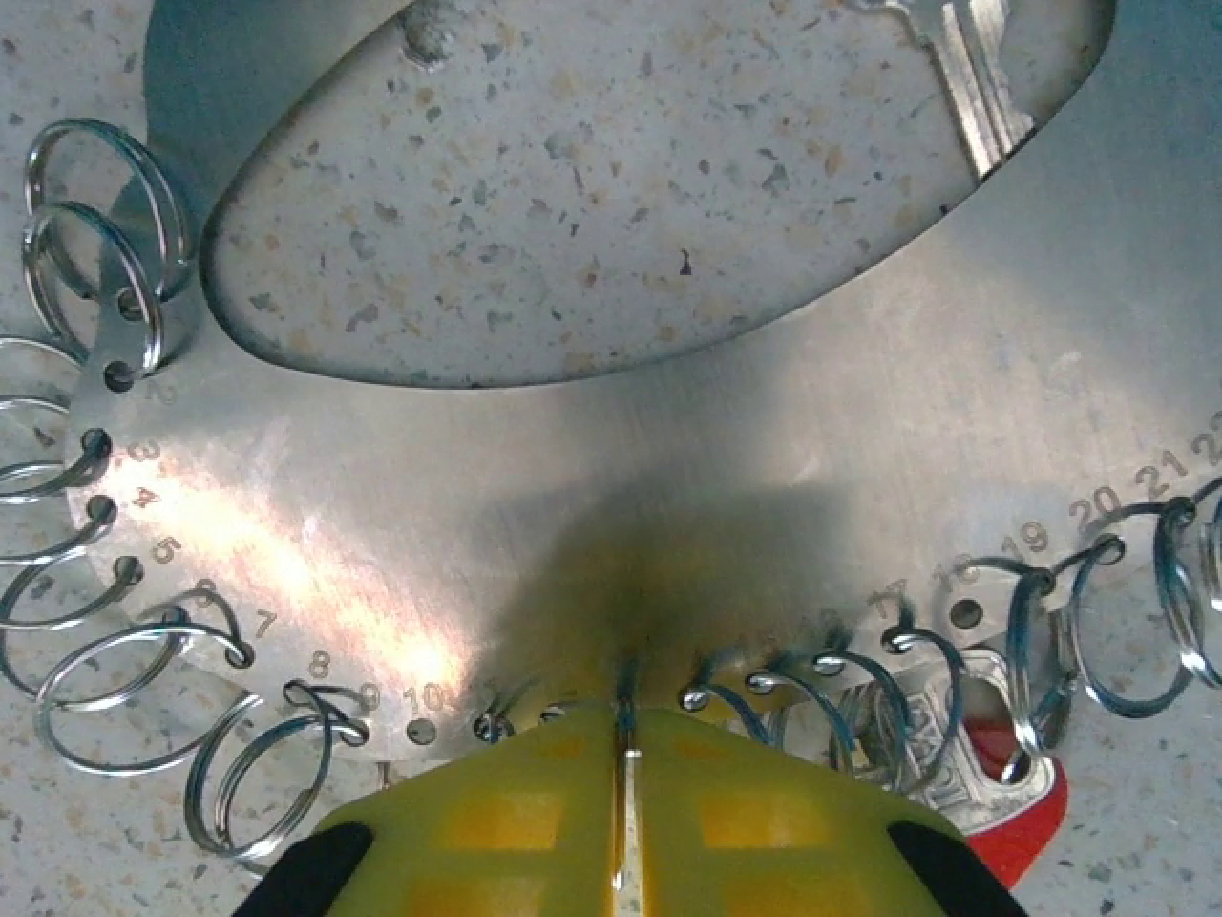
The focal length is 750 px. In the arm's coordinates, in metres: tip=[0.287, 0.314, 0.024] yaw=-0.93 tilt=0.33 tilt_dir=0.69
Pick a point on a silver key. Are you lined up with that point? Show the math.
Silver key: pixel (961, 33)
Going straight down, the gripper lands at: (626, 704)
Offset right in the image ≈ 0.042 m
Offset up in the image ≈ 0.086 m
Image right, in the arm's axes = (cos(yaw), sin(yaw)) = (cos(-0.93), sin(-0.93)) = (0.598, -0.802)
Image up, in the arm's axes = (-sin(yaw), cos(yaw)) = (0.802, 0.598)
Move = offset right * image right + offset up * image up = 0.042 * (0.598, -0.802) + 0.086 * (0.802, 0.598) = (0.094, 0.018) m
Target = tip + move = (0.287, 0.314) + (0.094, 0.018) = (0.381, 0.332) m
Length of the move = sqrt(0.094^2 + 0.018^2) = 0.096 m
Lined up (within 0.02 m)? 0.096 >= 0.02, so no
